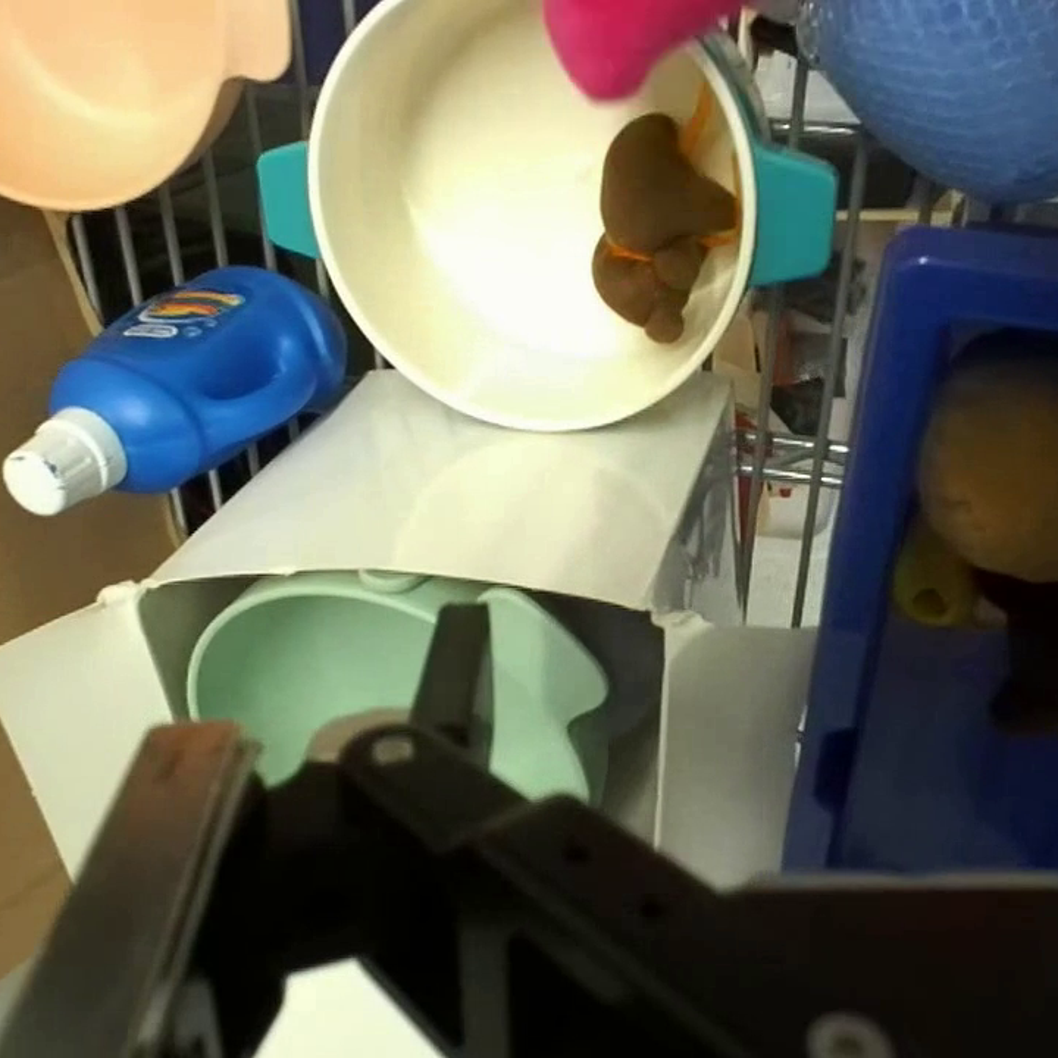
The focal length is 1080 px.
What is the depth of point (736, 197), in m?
0.292
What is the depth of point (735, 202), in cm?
29.3
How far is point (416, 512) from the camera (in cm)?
29.0
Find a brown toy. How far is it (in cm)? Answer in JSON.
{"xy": [666, 207], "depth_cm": 30.0}
